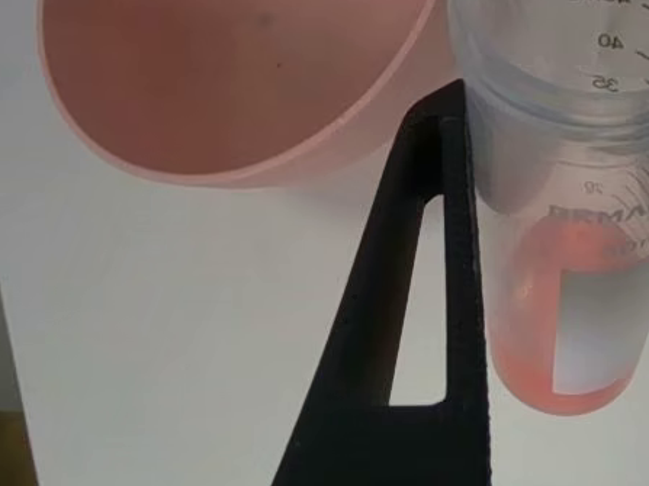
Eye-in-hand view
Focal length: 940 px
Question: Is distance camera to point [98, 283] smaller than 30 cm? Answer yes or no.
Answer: no

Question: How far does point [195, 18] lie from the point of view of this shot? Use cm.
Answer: 36.3 cm

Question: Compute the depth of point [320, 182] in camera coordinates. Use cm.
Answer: 35.9 cm

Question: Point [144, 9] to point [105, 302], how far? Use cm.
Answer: 11.8 cm

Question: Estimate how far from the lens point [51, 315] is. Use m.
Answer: 0.407 m

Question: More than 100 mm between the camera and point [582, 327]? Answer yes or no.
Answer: yes

